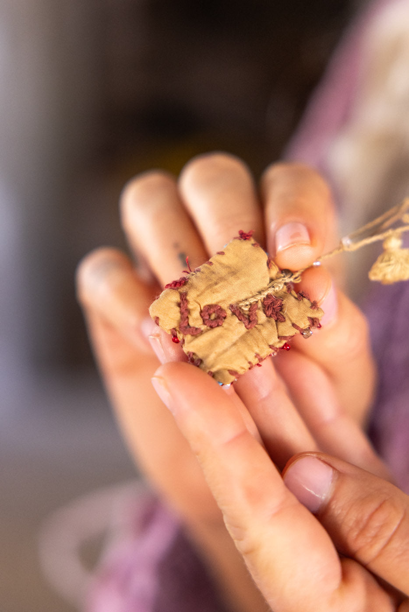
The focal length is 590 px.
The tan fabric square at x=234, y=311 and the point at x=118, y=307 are 81 mm apart.
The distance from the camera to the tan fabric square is 168 mm.
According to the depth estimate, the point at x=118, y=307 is 237 mm from the camera.
